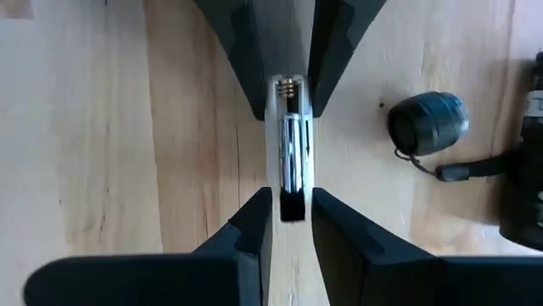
The battery @ (294, 161) sits 11 centimetres from the camera.
The scene depth at the surface at (160, 209) is 13 centimetres.
The range from the camera to the surface at (82, 162) is 12 centimetres.
